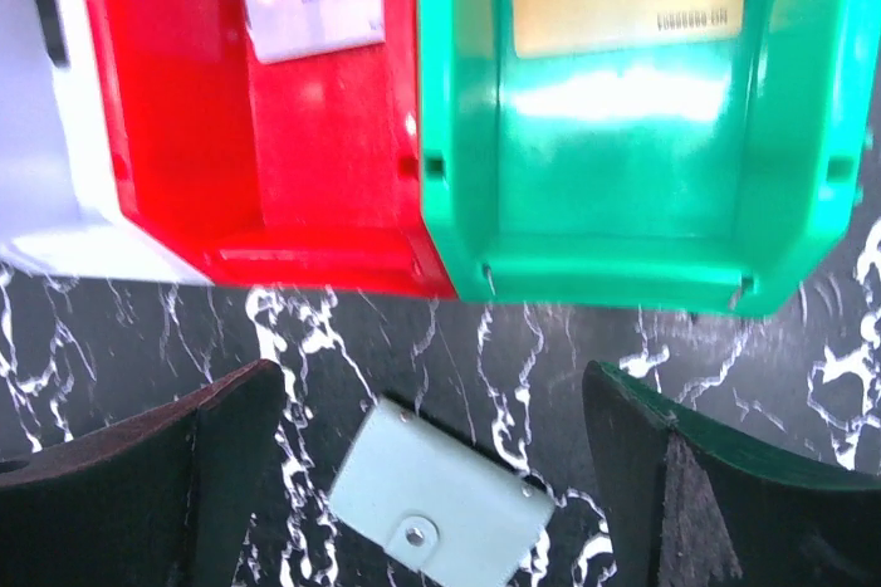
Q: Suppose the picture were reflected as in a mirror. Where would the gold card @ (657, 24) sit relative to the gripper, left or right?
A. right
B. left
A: B
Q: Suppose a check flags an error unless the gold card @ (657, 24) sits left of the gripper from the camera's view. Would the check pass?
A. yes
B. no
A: B
